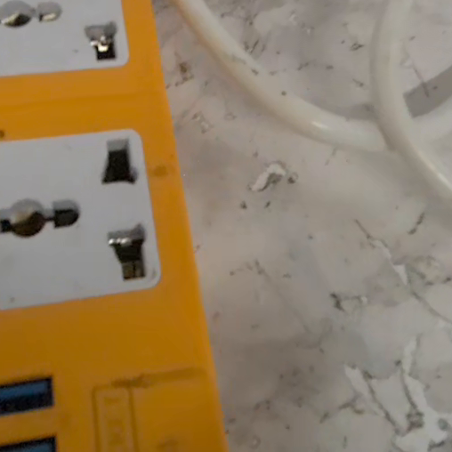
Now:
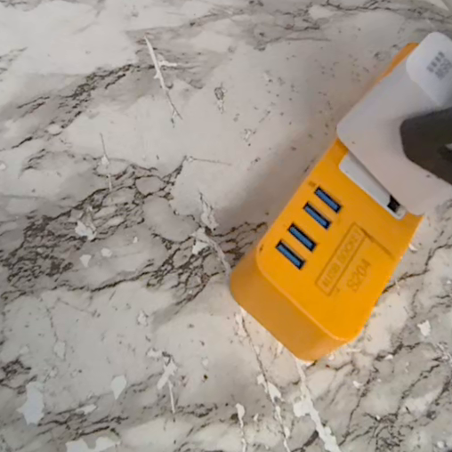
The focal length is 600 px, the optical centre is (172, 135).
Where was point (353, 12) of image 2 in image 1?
out of view
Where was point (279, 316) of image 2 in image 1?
out of view
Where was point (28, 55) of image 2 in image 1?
out of view
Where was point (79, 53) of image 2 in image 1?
out of view
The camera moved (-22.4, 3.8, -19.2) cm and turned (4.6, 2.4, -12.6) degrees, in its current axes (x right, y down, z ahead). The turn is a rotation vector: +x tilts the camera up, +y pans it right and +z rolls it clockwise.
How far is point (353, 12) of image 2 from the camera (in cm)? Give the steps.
Match in image 1: out of view, so can't triangulate
Depth by eye ≈ 35.4 cm
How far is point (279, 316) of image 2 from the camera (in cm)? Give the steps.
Match in image 1: out of view, so can't triangulate
Depth by eye ≈ 23.1 cm
